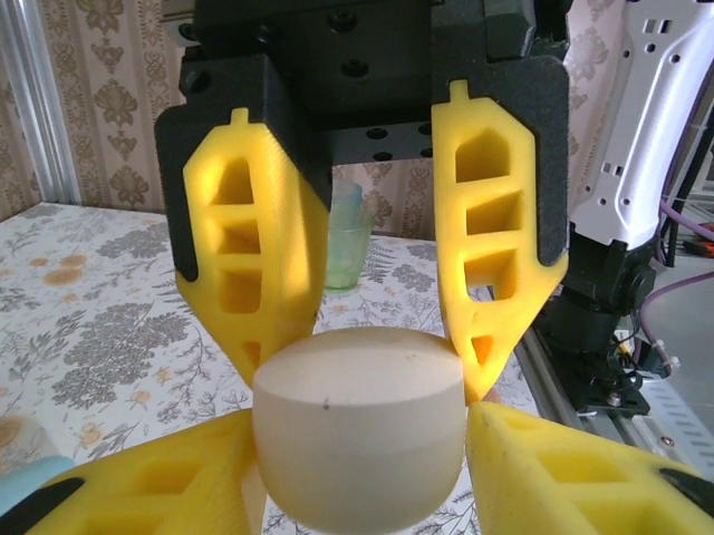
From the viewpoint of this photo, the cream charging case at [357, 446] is 7cm away.
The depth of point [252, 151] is 9cm.
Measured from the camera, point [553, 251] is 8cm away.
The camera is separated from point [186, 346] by 43cm.
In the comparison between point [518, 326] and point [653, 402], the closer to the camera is point [518, 326].
